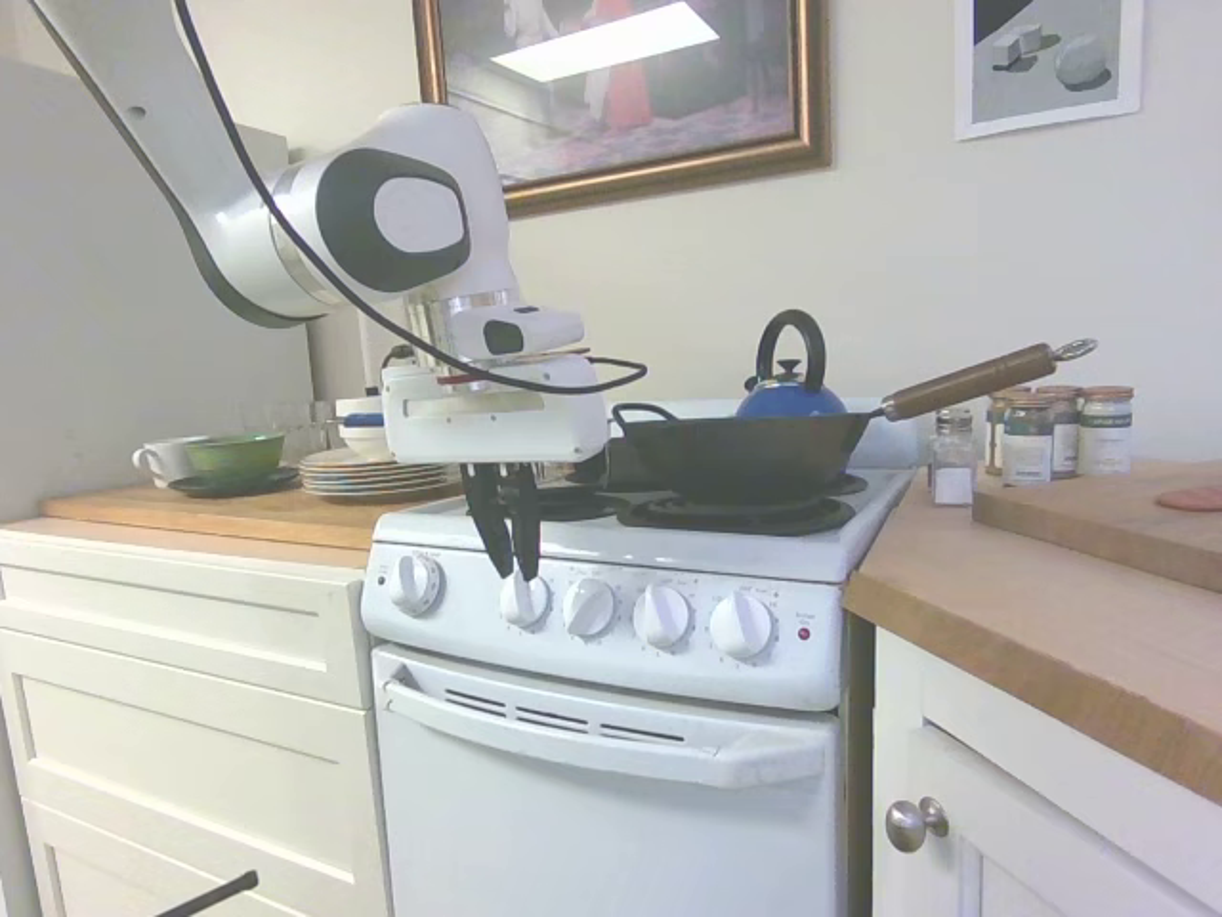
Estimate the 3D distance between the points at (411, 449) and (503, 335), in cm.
15.3
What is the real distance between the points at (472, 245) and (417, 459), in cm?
19.3
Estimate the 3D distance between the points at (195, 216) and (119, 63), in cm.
9.1
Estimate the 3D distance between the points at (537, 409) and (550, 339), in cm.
5.3
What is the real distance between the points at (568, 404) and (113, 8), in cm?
33.2
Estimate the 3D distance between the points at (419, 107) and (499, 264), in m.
0.113
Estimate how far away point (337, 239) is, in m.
0.436
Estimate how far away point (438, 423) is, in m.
0.594
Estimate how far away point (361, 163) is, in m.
0.443
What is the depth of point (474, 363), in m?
0.534
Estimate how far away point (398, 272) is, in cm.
45.8
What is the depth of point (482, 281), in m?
0.532
